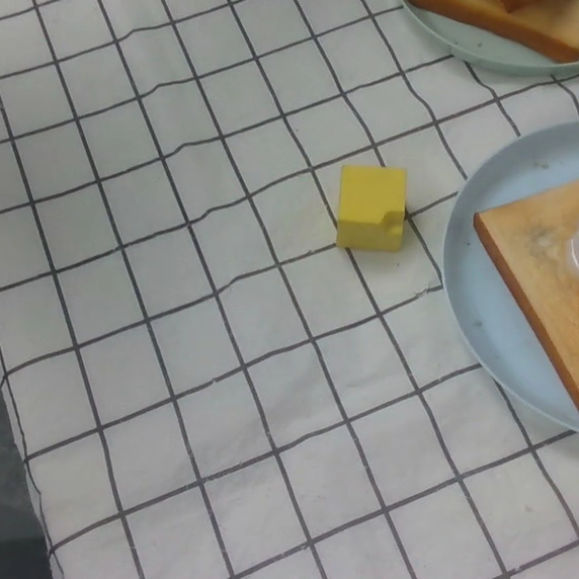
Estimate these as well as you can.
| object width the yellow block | 3.5 centimeters. |
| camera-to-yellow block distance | 50.1 centimeters. |
